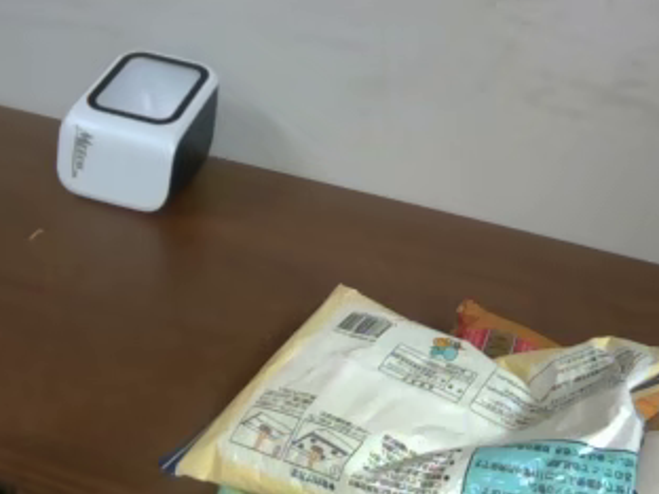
1. depth from camera for the surface at (66, 423)
(a) 33.1 cm (b) 49.3 cm (c) 73.4 cm
a
2. Compute the depth of the surface at (119, 108) in camera coordinates.
(a) 53.0 cm (b) 80.3 cm (c) 35.0 cm (d) 121.6 cm
a
3. What's the camera depth reading for the surface at (596, 349)?
(a) 46.9 cm (b) 27.7 cm
b
4. Could you check if the surface at (560, 368) is closer to the camera than 10 cm?
(a) Yes (b) No
b
5. Which one is less deep in the scene, the surface at (58, 435) or the surface at (594, 260)?
(a) the surface at (58, 435) (b) the surface at (594, 260)
a
